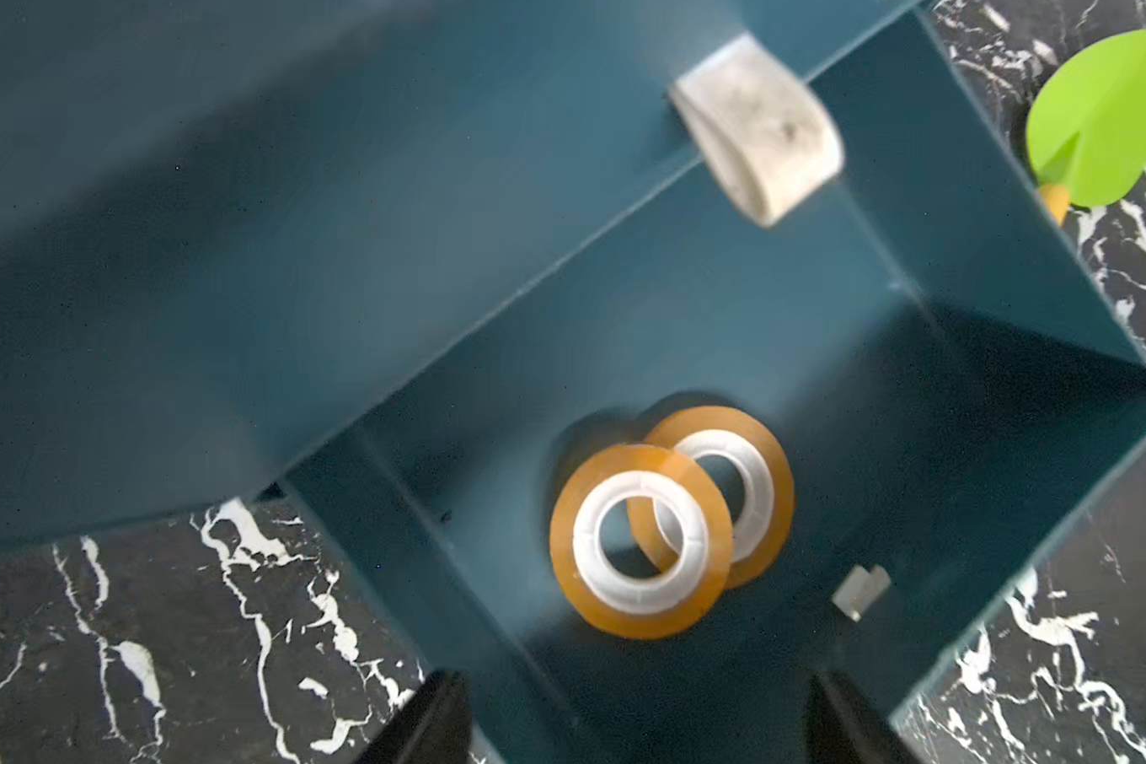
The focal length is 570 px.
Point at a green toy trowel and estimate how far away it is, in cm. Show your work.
Pixel: (1095, 117)
Edge pixels: (1096, 43), (1096, 205)
Size in pixels = 205 − 43 = 162 px
Real size ≈ 8.5 cm
Distance from the camera = focal length × real size / size in pixels = 570 × 8.5 / 162 = 29.9 cm
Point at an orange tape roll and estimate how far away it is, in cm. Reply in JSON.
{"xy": [669, 606], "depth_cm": 19.6}
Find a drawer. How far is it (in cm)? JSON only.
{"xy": [910, 328], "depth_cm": 22.5}
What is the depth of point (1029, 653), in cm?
28.3
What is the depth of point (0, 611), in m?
0.215
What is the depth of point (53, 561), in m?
0.219
